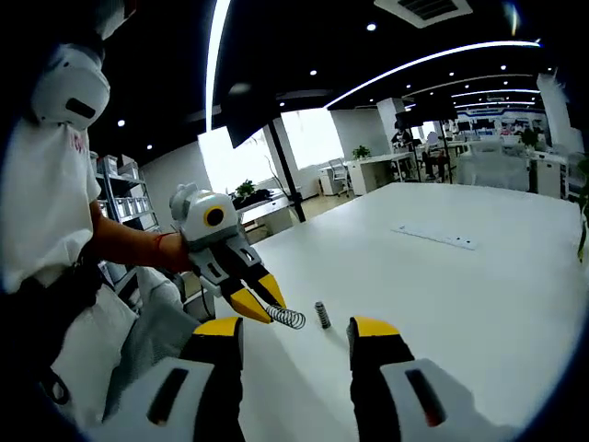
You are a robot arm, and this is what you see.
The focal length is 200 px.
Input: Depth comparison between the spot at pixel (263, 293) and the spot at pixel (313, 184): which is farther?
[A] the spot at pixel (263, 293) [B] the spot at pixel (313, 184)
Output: B
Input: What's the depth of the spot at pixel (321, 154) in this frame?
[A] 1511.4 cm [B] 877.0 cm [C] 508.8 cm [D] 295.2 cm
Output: C
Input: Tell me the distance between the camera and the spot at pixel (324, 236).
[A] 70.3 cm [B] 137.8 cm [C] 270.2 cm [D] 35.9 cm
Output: A
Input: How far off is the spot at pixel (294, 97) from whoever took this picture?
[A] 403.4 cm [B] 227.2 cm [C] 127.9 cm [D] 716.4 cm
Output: A
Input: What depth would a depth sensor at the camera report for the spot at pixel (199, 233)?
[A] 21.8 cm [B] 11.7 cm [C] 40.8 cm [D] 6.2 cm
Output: A
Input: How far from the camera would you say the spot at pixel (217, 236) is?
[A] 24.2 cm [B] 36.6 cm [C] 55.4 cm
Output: A
